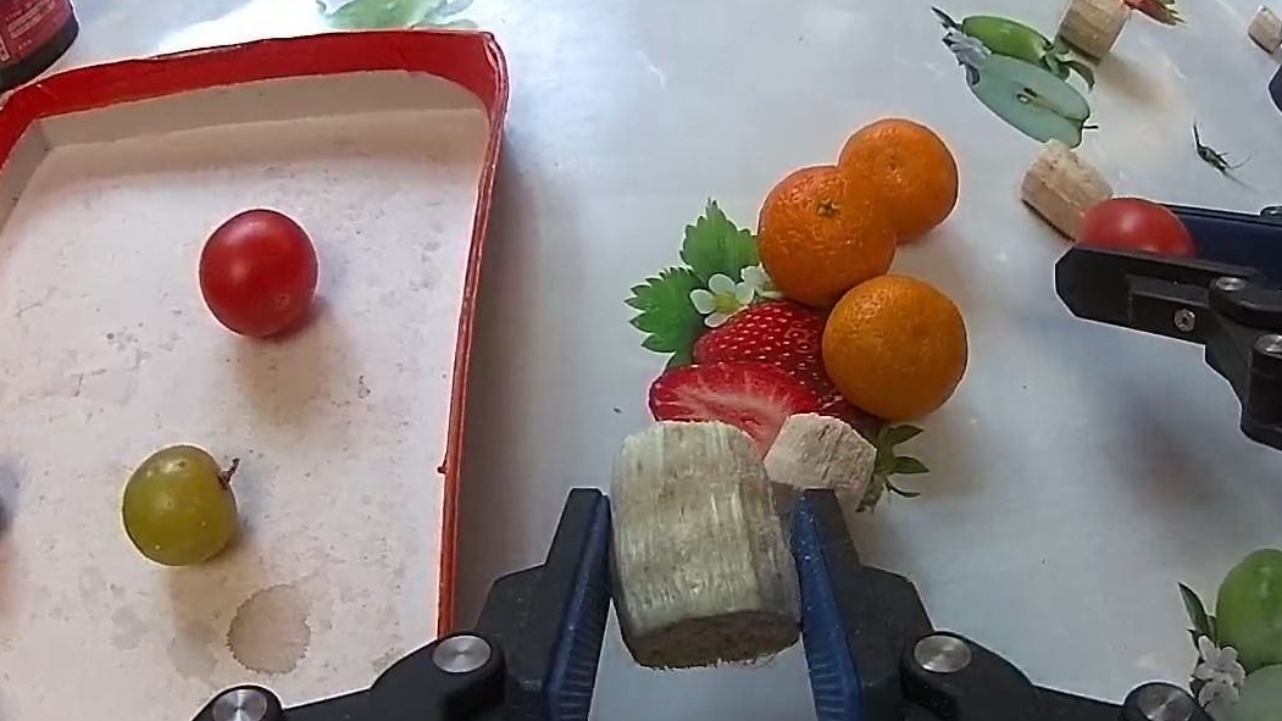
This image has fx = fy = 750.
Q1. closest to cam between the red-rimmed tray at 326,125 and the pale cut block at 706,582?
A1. Between the red-rimmed tray at 326,125 and the pale cut block at 706,582, the one that comes first in depth is the pale cut block.

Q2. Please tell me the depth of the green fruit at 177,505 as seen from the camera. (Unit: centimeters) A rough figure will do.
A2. The estimated depth of the green fruit at 177,505 from the camera is 13cm.

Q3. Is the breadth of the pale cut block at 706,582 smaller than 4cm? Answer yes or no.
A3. yes

